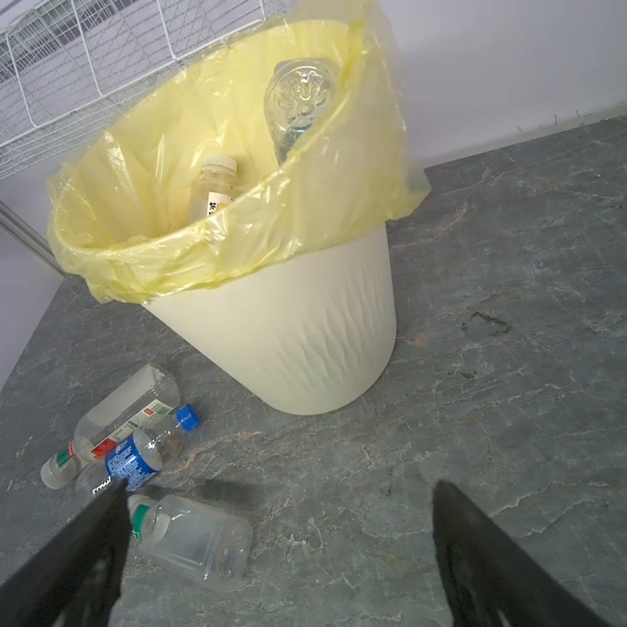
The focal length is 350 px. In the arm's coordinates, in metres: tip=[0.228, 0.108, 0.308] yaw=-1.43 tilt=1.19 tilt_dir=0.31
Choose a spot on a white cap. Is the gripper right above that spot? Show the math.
White cap: pixel (209, 160)
Spot straight below the gripper: (411, 578)
Gap right in the picture: about -0.113 m
Gap up in the picture: about 0.353 m
Picture right, in the arm's axes = (cos(yaw), sin(yaw)) = (cos(-1.43), sin(-1.43)) = (0.140, -0.990)
Picture up, in the arm's axes = (-sin(yaw), cos(yaw)) = (0.990, 0.140)
Move = gap right * picture right + gap up * picture up = -0.113 * (0.140, -0.990) + 0.353 * (0.990, 0.140) = (0.334, 0.161) m
Target = tip + move = (0.228, 0.108) + (0.334, 0.161) = (0.562, 0.269) m
Length of the move = sqrt(0.334^2 + 0.161^2) = 0.371 m
Lined up (within 0.02 m)? 0.371 >= 0.02, so no
